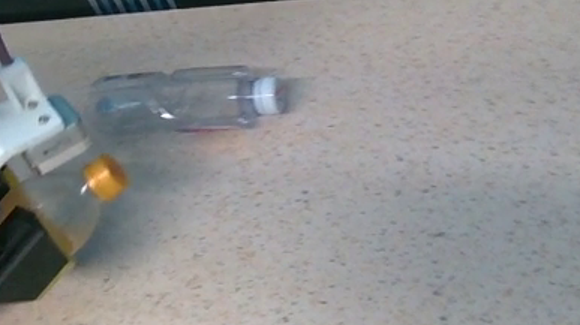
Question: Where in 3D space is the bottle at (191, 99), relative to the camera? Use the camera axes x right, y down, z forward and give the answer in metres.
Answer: -0.066, -0.041, 0.510

